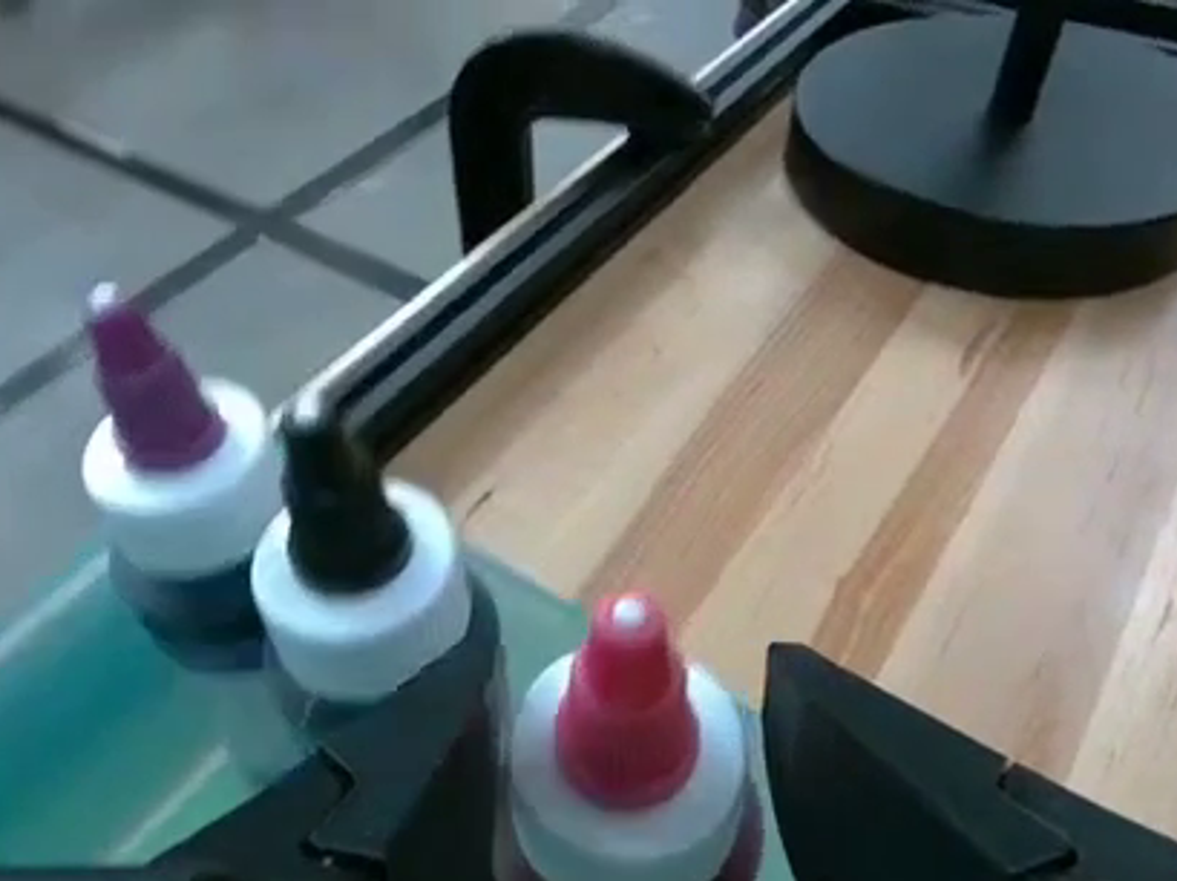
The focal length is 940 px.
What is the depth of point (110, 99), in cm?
221.7
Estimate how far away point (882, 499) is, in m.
0.251
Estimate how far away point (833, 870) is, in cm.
8.4
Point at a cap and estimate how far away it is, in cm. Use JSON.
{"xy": [625, 738], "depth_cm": 9.0}
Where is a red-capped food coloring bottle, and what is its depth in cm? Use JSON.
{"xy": [631, 859], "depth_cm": 9.5}
